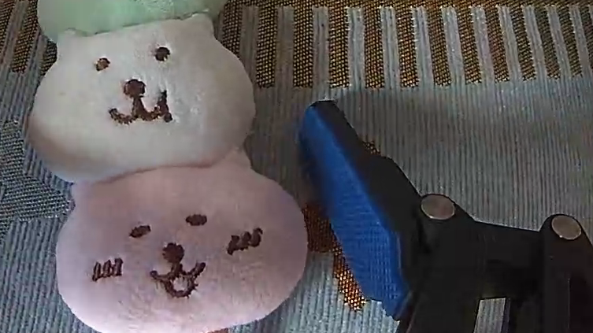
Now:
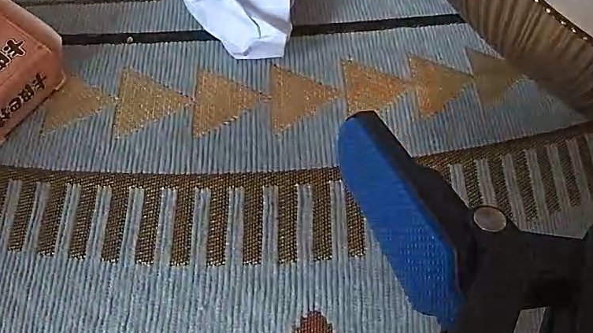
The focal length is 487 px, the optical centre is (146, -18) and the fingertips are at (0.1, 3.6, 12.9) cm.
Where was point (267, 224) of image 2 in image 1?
[317, 46]
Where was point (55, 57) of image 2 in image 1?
out of view
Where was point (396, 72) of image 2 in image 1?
out of view
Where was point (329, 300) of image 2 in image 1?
[384, 131]
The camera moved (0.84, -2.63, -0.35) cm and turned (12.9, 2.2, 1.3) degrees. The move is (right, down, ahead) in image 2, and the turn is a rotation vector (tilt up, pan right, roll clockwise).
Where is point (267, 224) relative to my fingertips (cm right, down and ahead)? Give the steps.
Match in image 1: (317, 46)
Lens distortion: too large to triangulate
Depth ≈ 13.0 cm
Right of the camera ≈ 3.6 cm
Down from the camera ≈ 7.3 cm
From the fingertips = (right, down, depth) − fingertips = (3.6, 7.3, 13.0) − (0.1, 3.6, 12.9) = (3.5, 3.7, 0.1) cm
Would closing now pinch that exact spot? no
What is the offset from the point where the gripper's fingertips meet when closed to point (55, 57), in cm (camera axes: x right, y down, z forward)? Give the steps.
Match in image 1: out of view, so can't triangulate
Depth ≈ 17.3 cm
Right of the camera = (x − centre x) × depth / focal length = (55 − 146) × 17.3 / 487 = -3.2 cm
Down from the camera = (y − centre y) × depth / focal length = (57 − (-18)) × 17.3 / 487 = 2.7 cm
From the fingertips = (right, down, depth) − fingertips = (-3.2, 2.7, 17.3) − (0.1, 3.6, 12.9) = (-3.3, -0.9, 4.4) cm
Would closing now pinch that exact spot? no
